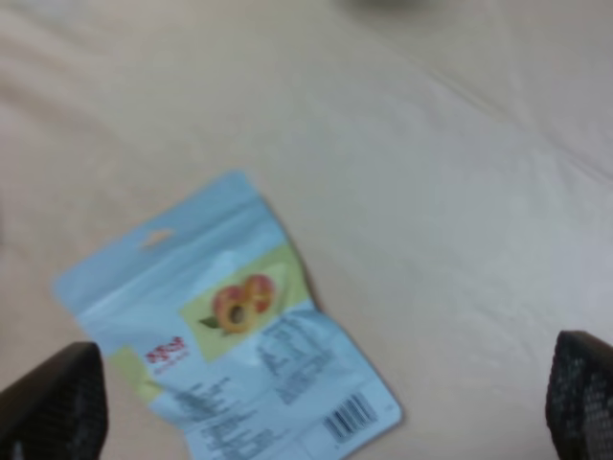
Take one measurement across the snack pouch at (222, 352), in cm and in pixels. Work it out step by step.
Real size ≈ 12.6 cm
Edge pixels: (146, 403), (309, 296)
Size in pixels = sqrt((309 - 146)^2 + (403 - 296)^2) = 195 px
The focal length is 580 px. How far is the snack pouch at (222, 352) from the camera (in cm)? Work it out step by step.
Distance = focal length * real size / size in pixels = 580 * 12.6 / 195 = 37.5 cm
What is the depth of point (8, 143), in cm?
36.5
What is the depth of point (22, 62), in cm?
36.4
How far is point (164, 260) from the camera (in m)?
0.36
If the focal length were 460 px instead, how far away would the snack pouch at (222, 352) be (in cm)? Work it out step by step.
Distance = focal length * real size / size in pixels = 460 * 12.6 / 195 = 29.7 cm
